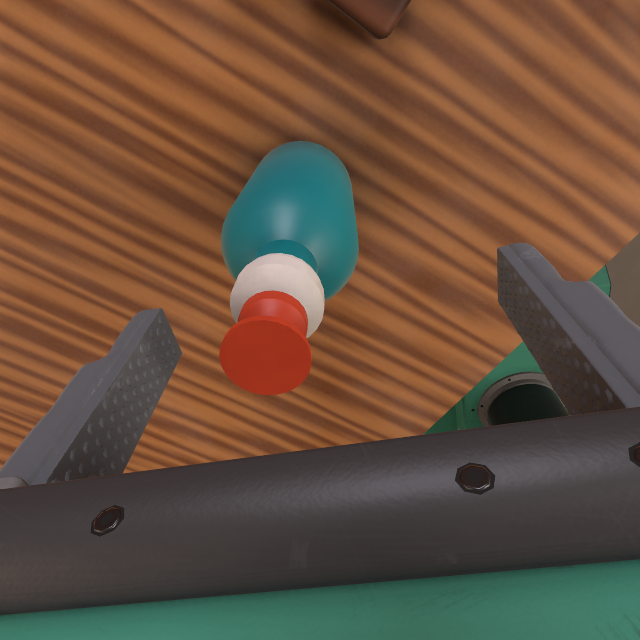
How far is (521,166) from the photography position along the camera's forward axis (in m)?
0.262

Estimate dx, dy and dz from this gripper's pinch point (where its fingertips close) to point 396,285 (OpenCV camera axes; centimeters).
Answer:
(4.9, -1.8, 15.2)

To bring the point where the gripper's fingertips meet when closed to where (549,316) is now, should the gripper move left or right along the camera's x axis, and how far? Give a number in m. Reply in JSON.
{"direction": "right", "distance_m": 0.051}

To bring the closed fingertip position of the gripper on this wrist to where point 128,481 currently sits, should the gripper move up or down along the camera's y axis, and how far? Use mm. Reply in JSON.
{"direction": "down", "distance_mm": 30}

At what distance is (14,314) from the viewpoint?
0.325 m

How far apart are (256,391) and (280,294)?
0.030 metres

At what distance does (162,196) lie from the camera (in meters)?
0.277

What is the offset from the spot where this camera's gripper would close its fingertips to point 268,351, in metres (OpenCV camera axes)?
(-0.017, 0.014, -0.027)

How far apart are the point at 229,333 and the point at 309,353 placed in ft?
0.074

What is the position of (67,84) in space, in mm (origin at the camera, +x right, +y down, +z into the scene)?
(-138, -129, 247)

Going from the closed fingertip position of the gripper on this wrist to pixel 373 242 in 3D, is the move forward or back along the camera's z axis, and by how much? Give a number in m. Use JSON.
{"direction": "forward", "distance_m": 0.136}

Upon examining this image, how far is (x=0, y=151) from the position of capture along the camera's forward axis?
0.266 metres

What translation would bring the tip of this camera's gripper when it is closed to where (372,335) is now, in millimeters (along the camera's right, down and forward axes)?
(35, 17, 173)

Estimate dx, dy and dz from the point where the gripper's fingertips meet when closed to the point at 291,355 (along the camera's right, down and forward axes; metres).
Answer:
(-0.010, 0.015, -0.026)

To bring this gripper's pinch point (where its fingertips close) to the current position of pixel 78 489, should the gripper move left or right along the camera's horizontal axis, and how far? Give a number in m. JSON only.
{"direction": "left", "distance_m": 0.040}

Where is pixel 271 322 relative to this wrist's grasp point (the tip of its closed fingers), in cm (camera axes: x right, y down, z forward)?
(-1.5, 0.6, -3.2)

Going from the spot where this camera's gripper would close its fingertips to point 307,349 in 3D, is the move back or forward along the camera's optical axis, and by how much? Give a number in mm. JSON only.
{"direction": "back", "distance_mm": 27}

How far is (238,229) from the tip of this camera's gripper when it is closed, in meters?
0.053

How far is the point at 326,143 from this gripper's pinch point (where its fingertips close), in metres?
0.143

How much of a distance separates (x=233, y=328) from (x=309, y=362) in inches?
0.91
